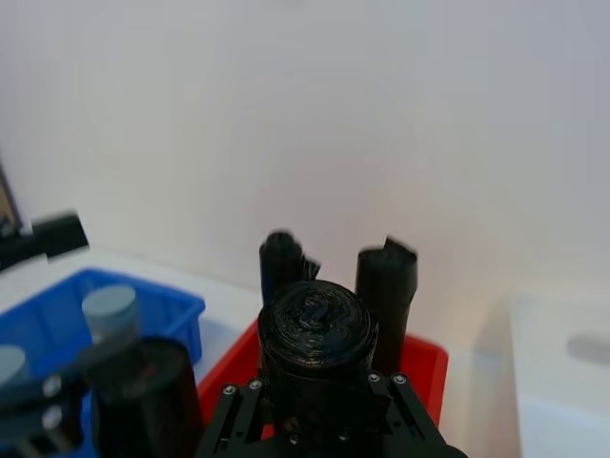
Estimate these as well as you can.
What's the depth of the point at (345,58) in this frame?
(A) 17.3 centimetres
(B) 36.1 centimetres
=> B
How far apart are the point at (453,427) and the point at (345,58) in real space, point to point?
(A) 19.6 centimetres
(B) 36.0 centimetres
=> B
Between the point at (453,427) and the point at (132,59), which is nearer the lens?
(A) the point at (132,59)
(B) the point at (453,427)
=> B
